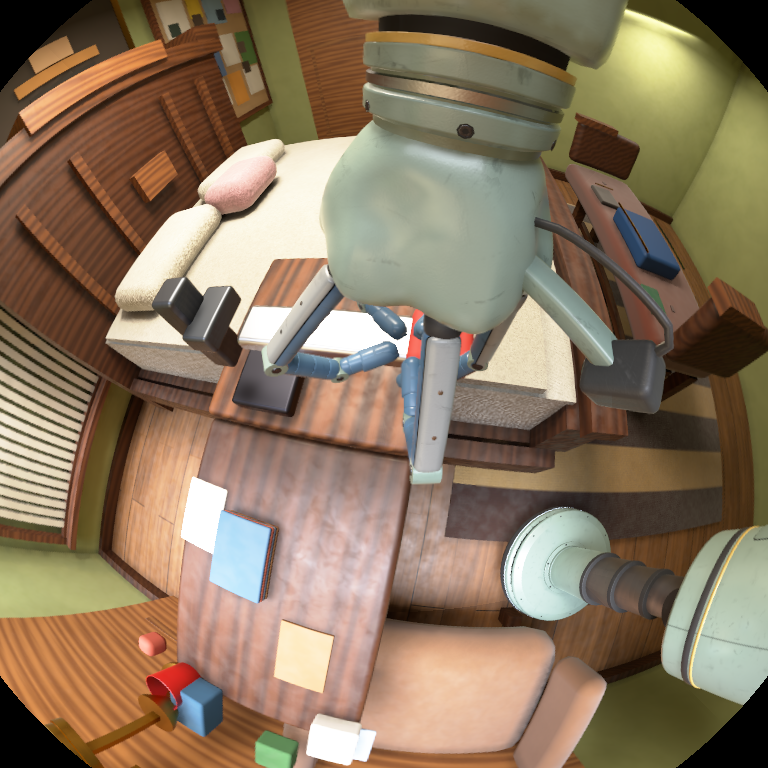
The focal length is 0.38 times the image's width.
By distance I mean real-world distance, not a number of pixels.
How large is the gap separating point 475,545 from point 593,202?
1.772 metres

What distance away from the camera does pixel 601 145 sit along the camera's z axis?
38.88 inches

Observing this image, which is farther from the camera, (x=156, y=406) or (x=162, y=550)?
(x=156, y=406)

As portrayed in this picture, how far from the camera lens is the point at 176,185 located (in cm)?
104.0

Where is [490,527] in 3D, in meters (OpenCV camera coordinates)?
(0.437, 0.589, 1.040)

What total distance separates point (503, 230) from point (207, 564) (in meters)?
0.663

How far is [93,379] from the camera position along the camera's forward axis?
102.8 cm

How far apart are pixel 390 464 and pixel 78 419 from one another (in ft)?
5.610

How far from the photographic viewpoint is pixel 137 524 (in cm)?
114.1

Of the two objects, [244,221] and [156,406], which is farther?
[156,406]

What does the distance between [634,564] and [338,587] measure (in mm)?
709

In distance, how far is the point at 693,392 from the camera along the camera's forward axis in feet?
3.678

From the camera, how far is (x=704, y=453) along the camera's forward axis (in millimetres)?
965

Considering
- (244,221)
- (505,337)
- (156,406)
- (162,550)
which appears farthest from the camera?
(156,406)

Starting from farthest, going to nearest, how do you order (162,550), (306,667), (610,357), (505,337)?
(162,550) > (505,337) > (306,667) > (610,357)

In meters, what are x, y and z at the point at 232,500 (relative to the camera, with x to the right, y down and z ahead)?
(-0.293, 0.225, 0.479)

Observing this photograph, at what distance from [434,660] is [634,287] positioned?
0.903 meters

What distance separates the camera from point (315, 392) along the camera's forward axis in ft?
1.735

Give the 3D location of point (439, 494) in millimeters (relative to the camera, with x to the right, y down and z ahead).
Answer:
(232, 462, 1143)

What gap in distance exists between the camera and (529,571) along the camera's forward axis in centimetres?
75.3

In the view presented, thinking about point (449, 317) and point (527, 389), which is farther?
point (527, 389)

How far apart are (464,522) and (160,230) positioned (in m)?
1.836

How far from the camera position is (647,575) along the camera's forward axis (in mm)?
349
